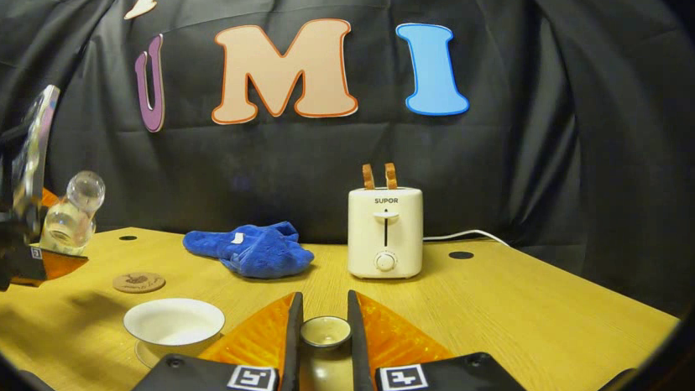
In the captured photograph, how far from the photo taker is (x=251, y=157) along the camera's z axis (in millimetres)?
687

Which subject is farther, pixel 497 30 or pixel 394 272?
pixel 497 30

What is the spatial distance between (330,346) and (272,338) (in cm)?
2.5

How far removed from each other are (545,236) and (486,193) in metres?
0.239

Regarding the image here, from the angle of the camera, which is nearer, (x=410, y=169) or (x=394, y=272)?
(x=394, y=272)

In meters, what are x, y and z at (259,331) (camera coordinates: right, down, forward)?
(-0.037, 0.068, 0.100)

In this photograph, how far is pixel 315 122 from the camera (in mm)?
667

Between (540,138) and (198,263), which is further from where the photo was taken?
(540,138)

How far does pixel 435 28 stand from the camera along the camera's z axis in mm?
601

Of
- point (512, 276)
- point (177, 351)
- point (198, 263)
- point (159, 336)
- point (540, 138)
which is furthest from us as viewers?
point (540, 138)

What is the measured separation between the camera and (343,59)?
2.084ft

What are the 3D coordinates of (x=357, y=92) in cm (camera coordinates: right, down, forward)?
(2.8, -29.9, 64.9)

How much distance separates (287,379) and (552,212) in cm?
78.3

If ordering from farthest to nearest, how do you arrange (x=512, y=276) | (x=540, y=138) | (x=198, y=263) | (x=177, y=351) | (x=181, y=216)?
(x=181, y=216) → (x=540, y=138) → (x=198, y=263) → (x=512, y=276) → (x=177, y=351)

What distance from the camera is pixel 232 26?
625 mm

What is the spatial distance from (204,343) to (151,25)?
114.4cm

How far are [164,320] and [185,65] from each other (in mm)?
822

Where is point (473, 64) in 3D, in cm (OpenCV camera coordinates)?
(35.6, -39.8, 60.0)

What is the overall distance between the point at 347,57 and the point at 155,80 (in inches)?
23.97

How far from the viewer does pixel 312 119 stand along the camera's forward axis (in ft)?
2.185

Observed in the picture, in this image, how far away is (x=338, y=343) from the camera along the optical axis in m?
0.103

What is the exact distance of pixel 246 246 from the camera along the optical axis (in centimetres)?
49.8

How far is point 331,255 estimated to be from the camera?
632mm
